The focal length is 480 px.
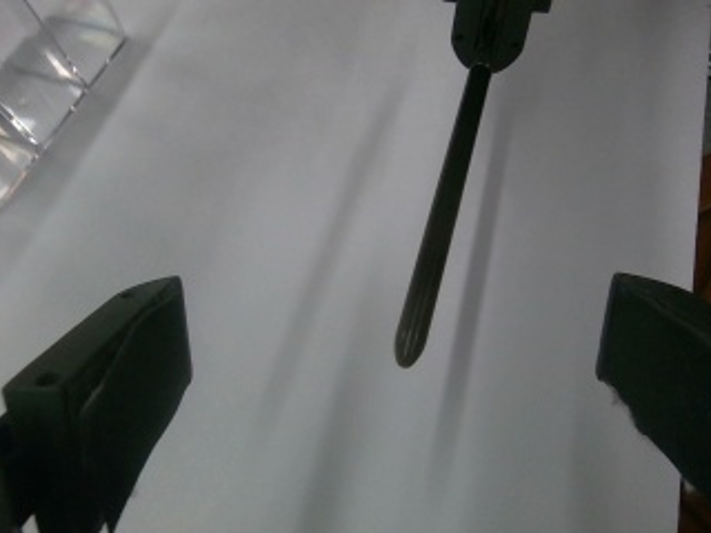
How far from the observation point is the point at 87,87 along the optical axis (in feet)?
0.809

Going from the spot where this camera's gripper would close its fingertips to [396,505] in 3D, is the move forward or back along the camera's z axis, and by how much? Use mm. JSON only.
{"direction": "forward", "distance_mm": 51}

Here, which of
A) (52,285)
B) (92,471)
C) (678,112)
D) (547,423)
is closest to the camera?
(92,471)

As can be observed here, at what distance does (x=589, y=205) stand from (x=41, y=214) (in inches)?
9.71

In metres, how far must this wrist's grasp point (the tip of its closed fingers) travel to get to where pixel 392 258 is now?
0.091

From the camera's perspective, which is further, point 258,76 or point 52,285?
point 258,76

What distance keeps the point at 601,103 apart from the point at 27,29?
26.4 cm

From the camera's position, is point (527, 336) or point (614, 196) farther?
point (614, 196)

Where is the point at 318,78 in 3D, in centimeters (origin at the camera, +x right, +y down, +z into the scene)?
(-1.9, -9.6, 24.7)

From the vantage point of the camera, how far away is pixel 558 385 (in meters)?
0.179

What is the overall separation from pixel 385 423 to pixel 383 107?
149 mm

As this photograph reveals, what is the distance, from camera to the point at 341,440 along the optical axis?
0.570 feet

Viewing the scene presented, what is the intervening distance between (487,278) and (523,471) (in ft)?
0.240

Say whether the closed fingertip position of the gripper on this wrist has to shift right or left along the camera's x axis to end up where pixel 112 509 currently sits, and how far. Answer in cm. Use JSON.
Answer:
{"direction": "left", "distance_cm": 4.2}

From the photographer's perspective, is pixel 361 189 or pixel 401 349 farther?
pixel 361 189

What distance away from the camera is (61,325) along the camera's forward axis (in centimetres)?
19.5

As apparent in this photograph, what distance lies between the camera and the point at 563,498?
163 millimetres

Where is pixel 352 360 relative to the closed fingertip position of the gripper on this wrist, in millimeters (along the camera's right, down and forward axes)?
(-9, 29, 72)

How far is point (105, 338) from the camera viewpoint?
6.8cm

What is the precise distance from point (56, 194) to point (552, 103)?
0.788 ft

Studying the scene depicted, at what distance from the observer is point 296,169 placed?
22.4cm

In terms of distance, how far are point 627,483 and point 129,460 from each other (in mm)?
164

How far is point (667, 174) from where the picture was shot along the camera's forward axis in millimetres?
216

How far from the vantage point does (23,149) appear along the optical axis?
222 mm

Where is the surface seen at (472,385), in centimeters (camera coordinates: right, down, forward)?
(4.4, 4.4, 18.1)

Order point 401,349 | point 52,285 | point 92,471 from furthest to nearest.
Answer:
point 52,285, point 401,349, point 92,471

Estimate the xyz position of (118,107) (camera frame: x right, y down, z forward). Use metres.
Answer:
(-0.121, -0.081, 0.243)
